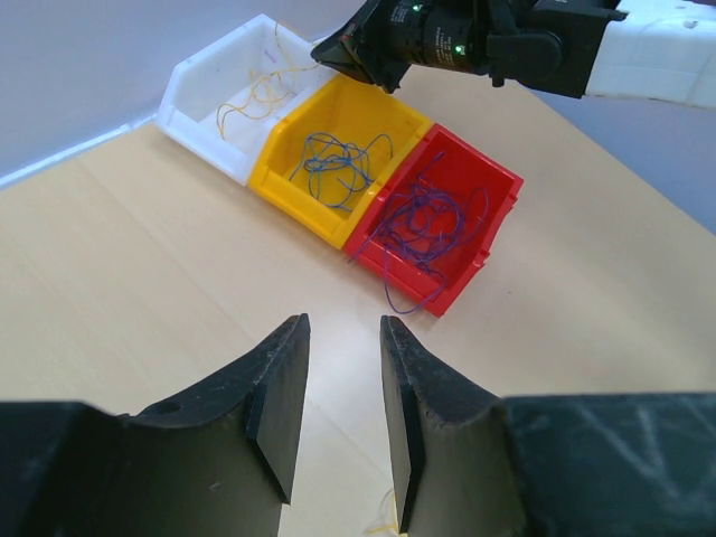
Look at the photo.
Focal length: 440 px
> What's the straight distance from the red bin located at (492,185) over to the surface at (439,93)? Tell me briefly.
approx 23 centimeters
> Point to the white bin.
(206,102)
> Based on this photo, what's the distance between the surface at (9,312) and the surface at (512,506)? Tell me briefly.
Approximately 46 centimeters.
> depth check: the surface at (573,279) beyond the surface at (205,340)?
yes
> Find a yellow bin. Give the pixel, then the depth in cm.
(369,118), 51 centimeters
